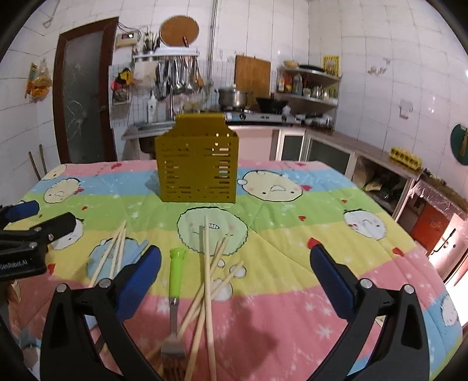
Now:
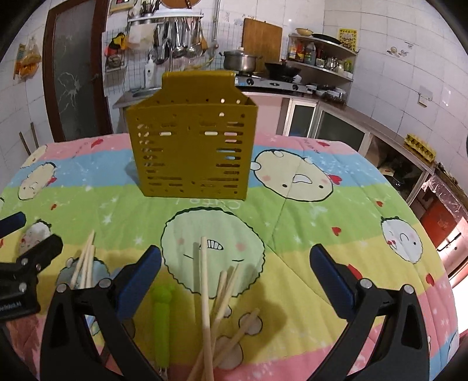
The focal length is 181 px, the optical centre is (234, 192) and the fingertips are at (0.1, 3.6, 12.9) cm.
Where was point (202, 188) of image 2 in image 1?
[204, 195]
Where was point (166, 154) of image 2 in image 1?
[180, 170]
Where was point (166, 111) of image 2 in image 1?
[181, 141]
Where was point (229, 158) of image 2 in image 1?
[222, 172]
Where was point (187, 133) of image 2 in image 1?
[195, 156]
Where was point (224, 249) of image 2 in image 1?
[220, 228]
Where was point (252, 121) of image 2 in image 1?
[236, 147]
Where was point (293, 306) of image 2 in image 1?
[269, 262]
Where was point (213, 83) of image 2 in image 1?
[211, 122]
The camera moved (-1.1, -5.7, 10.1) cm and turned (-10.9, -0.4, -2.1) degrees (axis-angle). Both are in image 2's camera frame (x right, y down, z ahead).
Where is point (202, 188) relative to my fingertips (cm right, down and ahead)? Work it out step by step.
Same point in image 1: (204, 195)
Lens distortion: small
With the camera's turn undone = (204, 195) rotated by (10.9, 0.4, 2.1) degrees = (205, 159)
Parallax in y = 159 − 188 = -29 px
Pixels from centre = 159 − 192 = -33 px
Depth = (focal length × move down − pixels from centre × move ahead) / parallax = (181 × (-5.7) − (-33) × 10.1) / (-29) = (-1031.7 − (-333.3)) / (-29) = -698.4 / (-29) = 24.1 cm
Right of the camera = (x − centre x) × depth / focal length = (202 − 234) × 24.1 / 181 = -4.3 cm
Down from the camera = (y − centre y) × depth / focal length = (188 − 192) × 24.1 / 181 = -0.5 cm
Offset = (right, down, depth) − fingertips = (-4.3, -0.5, 24.1) − (0.1, 3.6, 12.9) = (-4.4, -4.1, 11.2) cm
Would closing now pinch that exact spot? no
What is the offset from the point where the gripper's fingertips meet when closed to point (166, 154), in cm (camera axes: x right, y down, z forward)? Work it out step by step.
Same point in image 1: (180, 170)
Lens distortion: small
With the camera's turn undone = (180, 170) rotated by (10.9, 0.4, 2.1) degrees = (181, 132)
Parallax in y = 132 − 154 = -22 px
Pixels from centre = 132 − 192 = -60 px
Depth = (focal length × move down − pixels from centre × move ahead) / parallax = (181 × (-5.7) − (-60) × 10.1) / (-22) = (-1031.7 − (-606)) / (-22) = -425.7 / (-22) = 19.3 cm
Right of the camera ≈ -7.8 cm
Down from the camera ≈ -4.4 cm
Offset = (right, down, depth) − fingertips = (-7.8, -4.4, 19.3) − (0.1, 3.6, 12.9) = (-7.9, -8.0, 6.4) cm
Would closing now pinch that exact spot? no
